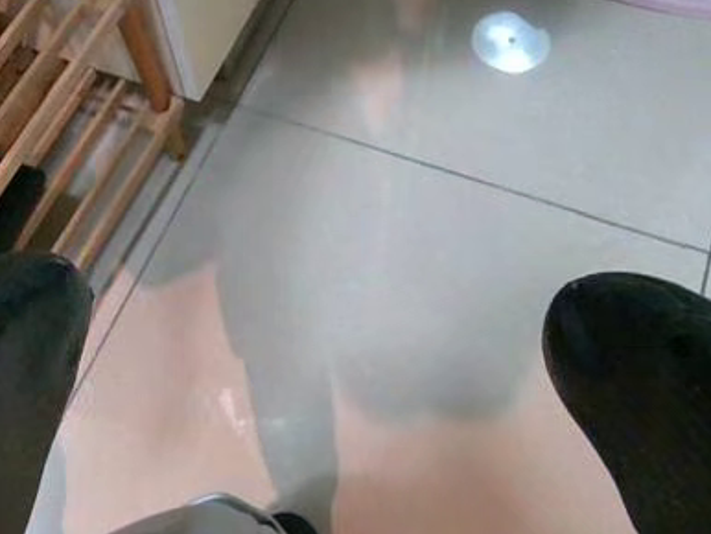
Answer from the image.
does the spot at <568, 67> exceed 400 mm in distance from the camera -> yes
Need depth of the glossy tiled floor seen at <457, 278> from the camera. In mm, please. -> about 775 mm
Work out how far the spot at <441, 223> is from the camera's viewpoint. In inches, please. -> about 31.4 in
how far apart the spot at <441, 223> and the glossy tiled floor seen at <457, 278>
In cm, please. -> about 6.3 cm
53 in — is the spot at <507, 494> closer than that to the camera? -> yes
